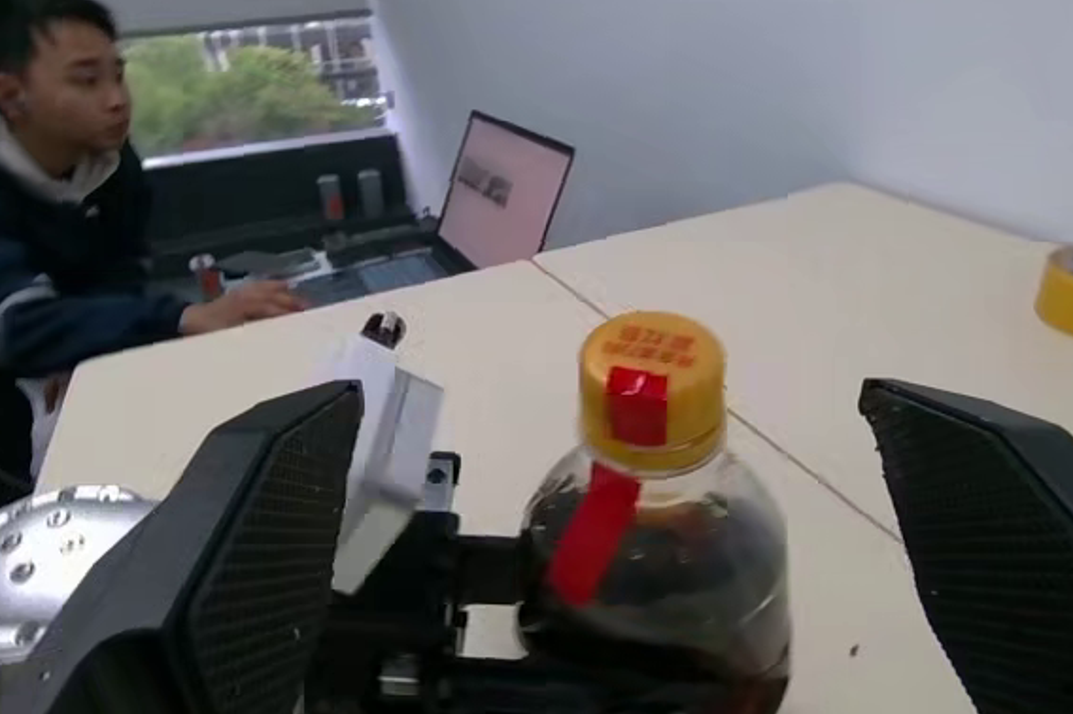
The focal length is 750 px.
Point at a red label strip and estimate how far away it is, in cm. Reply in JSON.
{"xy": [599, 533], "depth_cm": 15.9}
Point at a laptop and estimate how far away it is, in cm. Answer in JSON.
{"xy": [480, 199], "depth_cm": 103.0}
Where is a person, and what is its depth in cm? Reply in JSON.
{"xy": [38, 199], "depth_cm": 96.2}
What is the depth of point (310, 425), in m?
0.09
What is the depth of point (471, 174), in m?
1.05
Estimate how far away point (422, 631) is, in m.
0.18
